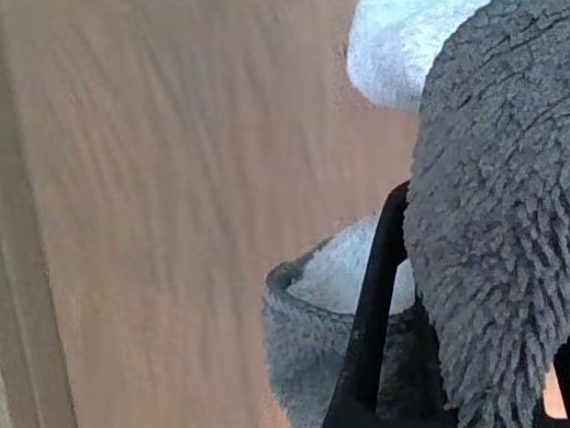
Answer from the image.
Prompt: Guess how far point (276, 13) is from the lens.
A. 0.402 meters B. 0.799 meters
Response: A

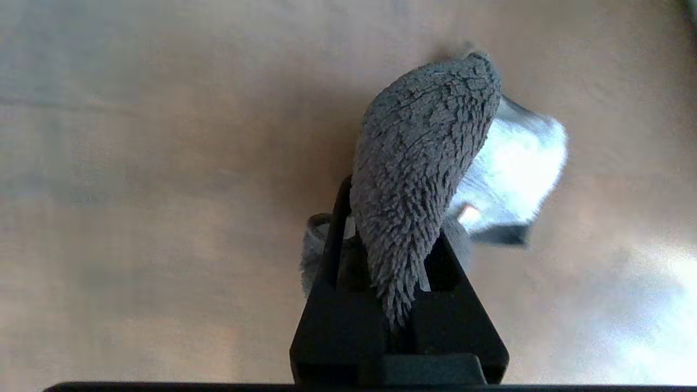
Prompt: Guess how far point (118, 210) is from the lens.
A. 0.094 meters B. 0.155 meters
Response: B

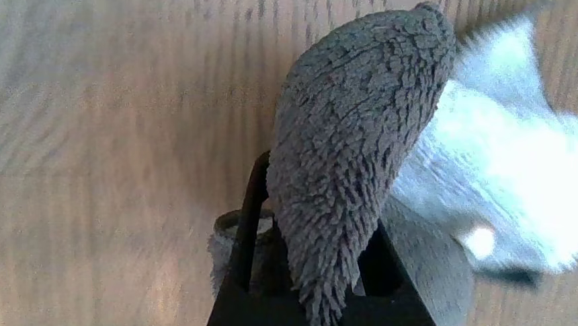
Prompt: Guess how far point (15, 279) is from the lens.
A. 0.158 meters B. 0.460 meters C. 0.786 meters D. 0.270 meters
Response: A

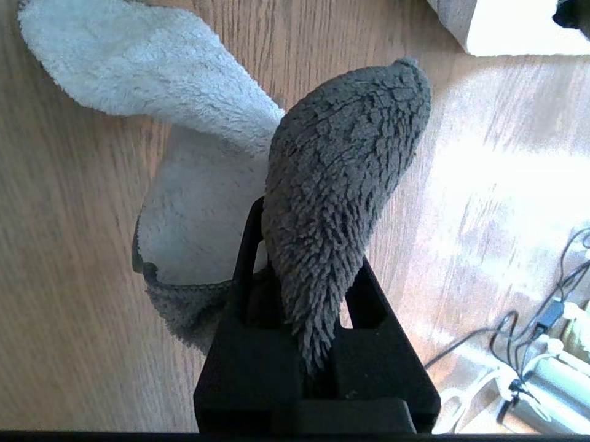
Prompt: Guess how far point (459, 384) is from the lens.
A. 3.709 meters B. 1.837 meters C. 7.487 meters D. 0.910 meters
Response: D

